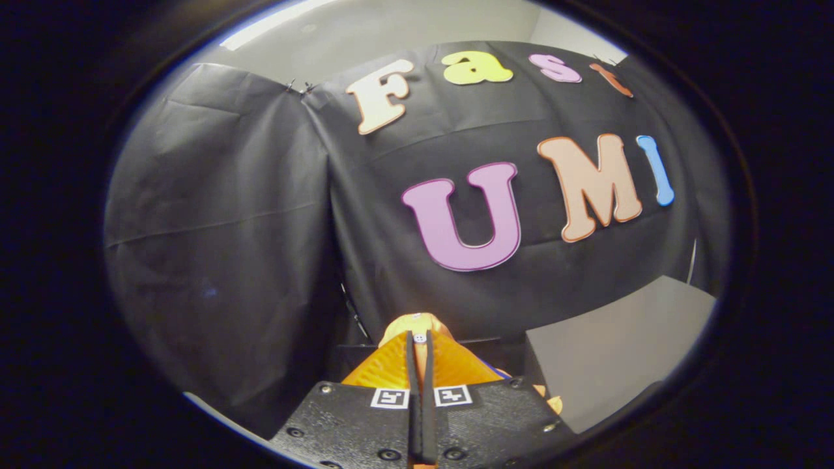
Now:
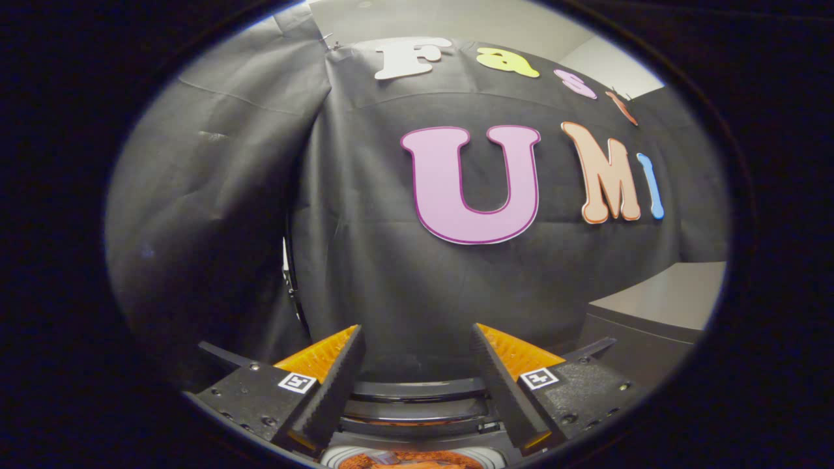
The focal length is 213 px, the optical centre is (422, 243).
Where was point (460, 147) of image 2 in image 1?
[448, 197]
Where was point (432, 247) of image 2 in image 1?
[444, 276]
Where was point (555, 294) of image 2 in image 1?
[547, 298]
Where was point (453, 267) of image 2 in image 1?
[461, 288]
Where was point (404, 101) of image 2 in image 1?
[392, 157]
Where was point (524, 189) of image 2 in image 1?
[506, 225]
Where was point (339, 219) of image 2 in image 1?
[376, 266]
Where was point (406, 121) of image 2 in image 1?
[400, 178]
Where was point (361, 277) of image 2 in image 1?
[401, 300]
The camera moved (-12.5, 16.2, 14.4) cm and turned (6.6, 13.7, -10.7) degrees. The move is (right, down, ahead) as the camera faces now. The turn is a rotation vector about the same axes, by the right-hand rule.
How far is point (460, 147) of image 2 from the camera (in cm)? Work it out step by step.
Match in image 1: (448, 197)
Lens distortion: too large to triangulate
Depth by eye ≈ 40.4 cm
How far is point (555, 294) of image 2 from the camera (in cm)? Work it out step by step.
Match in image 1: (547, 298)
Lens distortion: too large to triangulate
Depth by eye ≈ 41.2 cm
